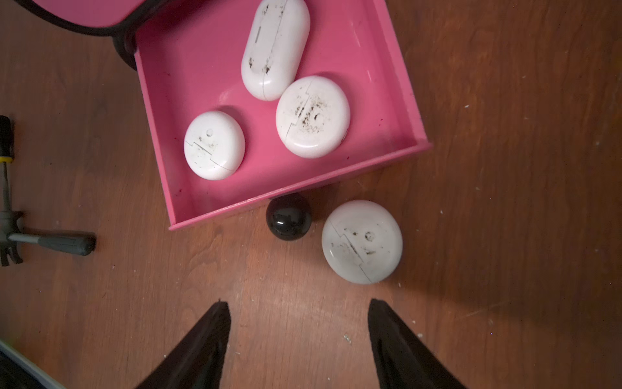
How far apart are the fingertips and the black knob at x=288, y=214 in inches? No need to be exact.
2
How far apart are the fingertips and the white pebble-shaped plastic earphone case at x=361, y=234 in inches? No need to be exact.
2
